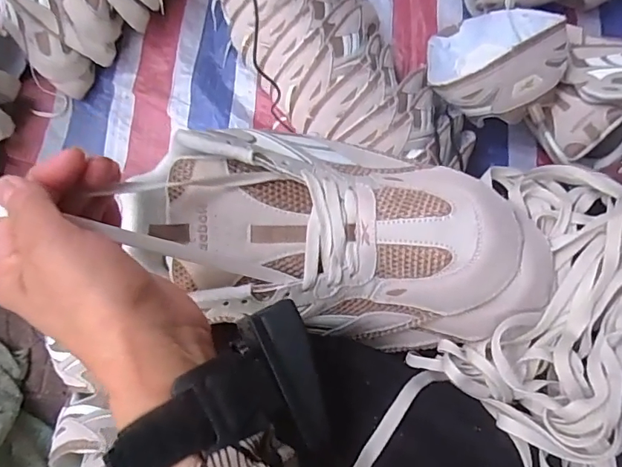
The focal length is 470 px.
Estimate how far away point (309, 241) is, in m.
0.258
